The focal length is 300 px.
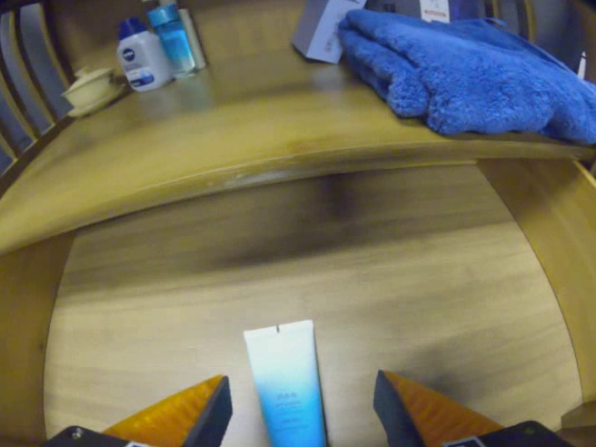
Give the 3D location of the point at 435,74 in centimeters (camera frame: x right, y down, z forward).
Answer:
(6.5, -8.7, 11.7)

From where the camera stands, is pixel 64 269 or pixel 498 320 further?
pixel 64 269

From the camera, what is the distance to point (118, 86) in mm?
319

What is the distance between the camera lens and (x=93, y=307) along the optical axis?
0.686 ft

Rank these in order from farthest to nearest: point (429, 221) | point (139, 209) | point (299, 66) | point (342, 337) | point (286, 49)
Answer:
point (286, 49)
point (299, 66)
point (429, 221)
point (342, 337)
point (139, 209)

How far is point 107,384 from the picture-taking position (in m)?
0.157

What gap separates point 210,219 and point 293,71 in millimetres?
186

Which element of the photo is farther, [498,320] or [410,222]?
[410,222]

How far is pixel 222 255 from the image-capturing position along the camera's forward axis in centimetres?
23.4

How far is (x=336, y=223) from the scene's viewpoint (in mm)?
245

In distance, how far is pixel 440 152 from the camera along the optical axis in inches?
5.60

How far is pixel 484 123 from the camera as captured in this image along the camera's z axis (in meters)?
0.128

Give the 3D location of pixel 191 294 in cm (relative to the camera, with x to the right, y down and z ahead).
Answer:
(-8.2, 6.0, 21.1)

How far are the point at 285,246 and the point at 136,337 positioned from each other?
5.67 inches

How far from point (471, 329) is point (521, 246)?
107 millimetres

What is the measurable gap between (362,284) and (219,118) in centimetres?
16.8

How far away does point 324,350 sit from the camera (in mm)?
173

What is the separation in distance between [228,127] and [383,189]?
0.509 feet

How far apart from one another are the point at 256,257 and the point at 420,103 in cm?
17.0

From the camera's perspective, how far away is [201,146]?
6.55 inches

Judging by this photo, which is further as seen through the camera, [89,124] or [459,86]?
[89,124]

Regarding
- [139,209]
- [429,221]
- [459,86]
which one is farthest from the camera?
[429,221]

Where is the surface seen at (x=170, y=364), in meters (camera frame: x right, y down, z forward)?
(-0.090, 0.108, 0.170)
